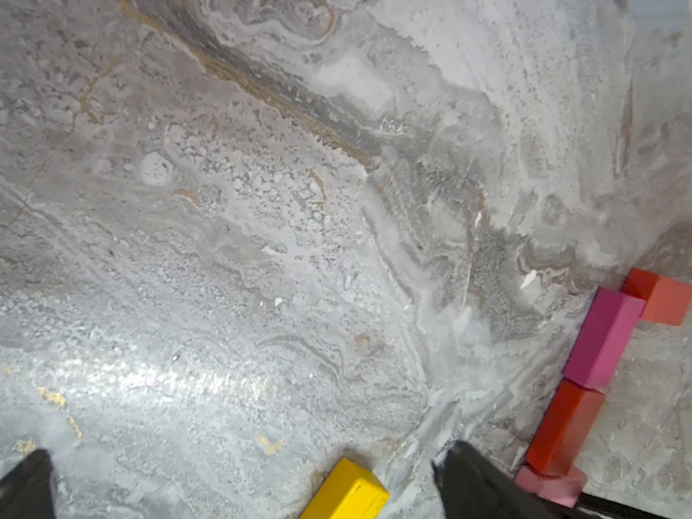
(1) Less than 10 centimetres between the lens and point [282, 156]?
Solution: No.
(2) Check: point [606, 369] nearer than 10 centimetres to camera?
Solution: No.
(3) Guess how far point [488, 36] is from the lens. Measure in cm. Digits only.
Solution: 18.4
